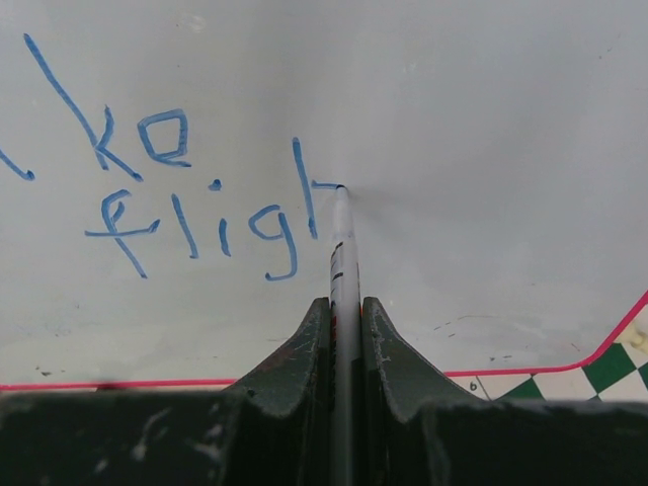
depth gap point [248, 122] vs point [239, 31] (metres): 0.02
nearer the camera, point [86, 290] or point [307, 61]: point [307, 61]
depth to point [194, 371] (metres): 0.29
distance between point [466, 168] and point [194, 371] (metres): 0.22
depth of point [454, 139] (metres): 0.17
